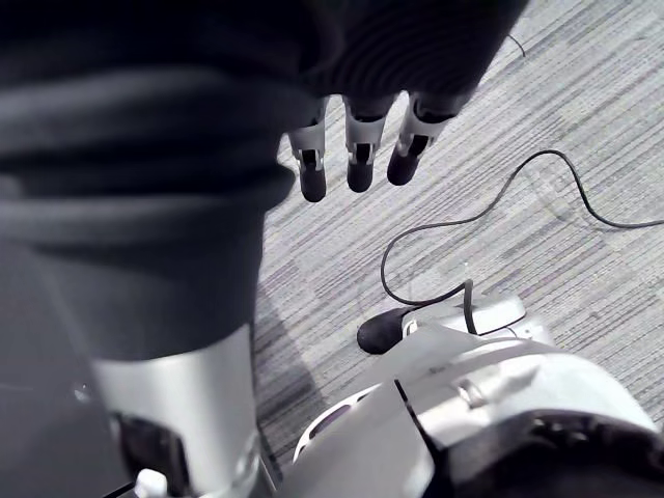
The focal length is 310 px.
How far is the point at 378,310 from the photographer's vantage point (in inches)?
24.67

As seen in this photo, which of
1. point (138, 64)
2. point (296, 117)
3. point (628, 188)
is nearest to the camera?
point (138, 64)

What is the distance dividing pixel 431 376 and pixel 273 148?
0.222 ft

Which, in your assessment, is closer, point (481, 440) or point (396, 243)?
point (481, 440)

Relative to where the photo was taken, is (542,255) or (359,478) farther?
(542,255)

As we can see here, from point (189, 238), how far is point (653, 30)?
3.002 ft

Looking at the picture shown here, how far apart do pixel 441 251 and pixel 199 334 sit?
606mm

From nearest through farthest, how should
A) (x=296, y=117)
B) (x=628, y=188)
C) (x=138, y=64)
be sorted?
(x=138, y=64) → (x=296, y=117) → (x=628, y=188)

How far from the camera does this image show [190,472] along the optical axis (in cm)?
6.8

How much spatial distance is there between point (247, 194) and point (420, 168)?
2.127ft

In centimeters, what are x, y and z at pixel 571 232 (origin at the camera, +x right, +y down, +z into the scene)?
(43.9, -4.8, 55.6)

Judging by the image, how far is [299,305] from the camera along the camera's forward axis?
0.68 metres

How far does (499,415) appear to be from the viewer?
0.08m

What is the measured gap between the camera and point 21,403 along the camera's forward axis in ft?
0.67

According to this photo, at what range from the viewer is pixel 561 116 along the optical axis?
1.920ft

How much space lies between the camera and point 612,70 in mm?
570

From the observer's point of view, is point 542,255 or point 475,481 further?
point 542,255

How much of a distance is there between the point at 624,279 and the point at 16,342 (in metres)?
0.78

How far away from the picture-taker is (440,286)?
60.4 centimetres

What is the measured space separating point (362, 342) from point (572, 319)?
361mm

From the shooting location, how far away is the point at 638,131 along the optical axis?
545 mm

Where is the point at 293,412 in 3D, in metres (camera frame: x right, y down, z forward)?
(-0.061, 0.311, 0.641)

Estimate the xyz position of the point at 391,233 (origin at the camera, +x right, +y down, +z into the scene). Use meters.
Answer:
(0.141, -0.053, 0.643)
